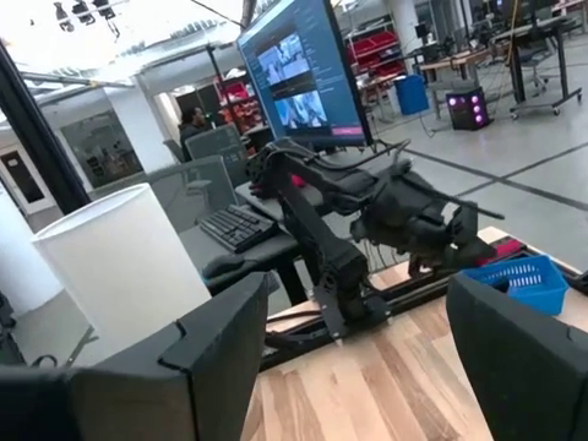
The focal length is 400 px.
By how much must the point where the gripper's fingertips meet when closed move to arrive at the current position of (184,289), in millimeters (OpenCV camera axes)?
(-170, 78, 459)

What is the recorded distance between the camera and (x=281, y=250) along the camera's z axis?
114.4 cm

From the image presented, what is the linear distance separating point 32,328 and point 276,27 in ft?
12.871

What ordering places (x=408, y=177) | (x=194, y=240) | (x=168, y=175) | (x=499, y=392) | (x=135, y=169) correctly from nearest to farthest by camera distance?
(x=499, y=392), (x=408, y=177), (x=194, y=240), (x=168, y=175), (x=135, y=169)

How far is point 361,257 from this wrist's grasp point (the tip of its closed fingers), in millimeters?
633

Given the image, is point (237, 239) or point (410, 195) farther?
point (237, 239)

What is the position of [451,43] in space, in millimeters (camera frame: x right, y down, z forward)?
(2088, -2346, 5132)

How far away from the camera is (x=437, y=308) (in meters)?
0.761

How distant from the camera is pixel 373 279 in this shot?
0.924 metres

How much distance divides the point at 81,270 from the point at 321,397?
41.9 cm

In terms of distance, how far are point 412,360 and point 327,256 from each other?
0.232 m

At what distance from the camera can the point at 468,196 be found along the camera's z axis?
3.193 meters

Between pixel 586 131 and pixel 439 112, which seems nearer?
pixel 586 131

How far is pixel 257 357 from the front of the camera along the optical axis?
0.096 metres

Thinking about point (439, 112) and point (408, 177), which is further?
point (439, 112)

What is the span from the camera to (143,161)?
504.5 centimetres

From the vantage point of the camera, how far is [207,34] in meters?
4.867

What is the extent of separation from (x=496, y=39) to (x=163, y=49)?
12.738 ft

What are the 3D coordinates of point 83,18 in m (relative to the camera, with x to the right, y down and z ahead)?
(-2.306, -2.221, 4.532)

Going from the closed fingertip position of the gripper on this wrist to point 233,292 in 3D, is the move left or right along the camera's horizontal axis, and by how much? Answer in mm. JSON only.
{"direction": "left", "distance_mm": 32}

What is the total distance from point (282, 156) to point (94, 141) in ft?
15.773

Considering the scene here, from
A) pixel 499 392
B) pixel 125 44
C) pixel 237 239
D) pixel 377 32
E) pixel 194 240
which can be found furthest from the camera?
pixel 377 32

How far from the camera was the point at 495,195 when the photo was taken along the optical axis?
10.006 ft

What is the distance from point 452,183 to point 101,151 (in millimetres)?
3998

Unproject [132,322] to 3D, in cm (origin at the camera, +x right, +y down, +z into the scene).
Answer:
(-20.6, 13.1, 52.4)

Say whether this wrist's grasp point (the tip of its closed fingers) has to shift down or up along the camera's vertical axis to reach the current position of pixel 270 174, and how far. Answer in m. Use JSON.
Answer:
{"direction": "up", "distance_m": 0.109}

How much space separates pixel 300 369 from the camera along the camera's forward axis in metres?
0.746
